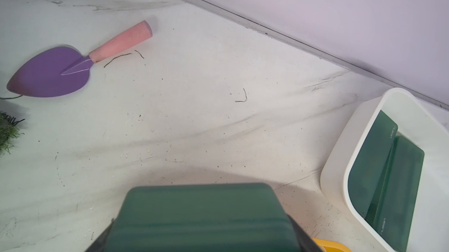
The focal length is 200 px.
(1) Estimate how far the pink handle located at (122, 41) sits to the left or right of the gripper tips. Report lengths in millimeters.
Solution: Left 129 millimeters.
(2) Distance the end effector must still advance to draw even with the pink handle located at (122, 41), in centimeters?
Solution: 26.4 centimeters.
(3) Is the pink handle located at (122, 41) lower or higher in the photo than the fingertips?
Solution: Higher.
